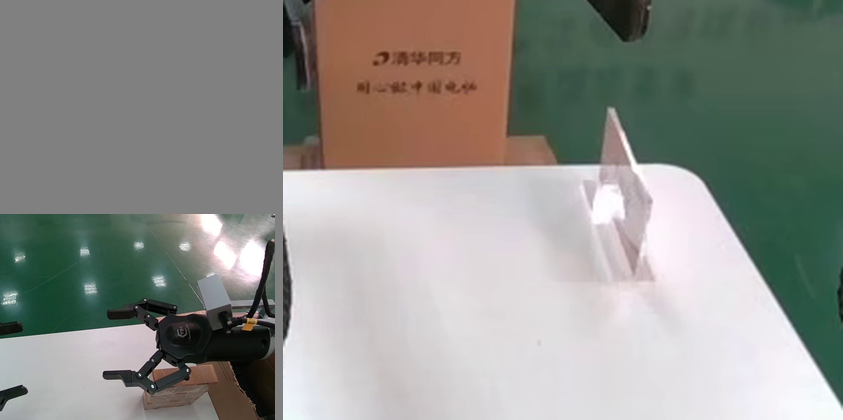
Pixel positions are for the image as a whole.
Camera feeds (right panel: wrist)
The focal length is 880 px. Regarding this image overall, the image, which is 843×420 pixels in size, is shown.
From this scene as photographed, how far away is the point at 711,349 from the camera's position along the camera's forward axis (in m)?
0.83

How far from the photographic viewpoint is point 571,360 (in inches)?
32.09

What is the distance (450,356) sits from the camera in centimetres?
81.4

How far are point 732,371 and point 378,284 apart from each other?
0.36 meters

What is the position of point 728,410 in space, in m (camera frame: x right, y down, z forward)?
(0.142, 0.175, 0.771)

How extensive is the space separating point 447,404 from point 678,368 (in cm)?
21.3

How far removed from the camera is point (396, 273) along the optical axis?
2.994 ft

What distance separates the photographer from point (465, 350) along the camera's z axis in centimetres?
82.1

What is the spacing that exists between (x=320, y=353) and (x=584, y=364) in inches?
9.77

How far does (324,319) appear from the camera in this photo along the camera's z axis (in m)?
0.85

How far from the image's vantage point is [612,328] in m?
0.85

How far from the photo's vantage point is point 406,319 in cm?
85.4

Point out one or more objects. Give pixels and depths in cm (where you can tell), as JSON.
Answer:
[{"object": "small clear stand", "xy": [628, 197]}, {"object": "table", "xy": [461, 389], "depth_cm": 78.2}, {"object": "orange-brown printed carton", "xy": [419, 87]}]

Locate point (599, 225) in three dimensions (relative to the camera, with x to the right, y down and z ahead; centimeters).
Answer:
(4.0, 1.6, 98.7)
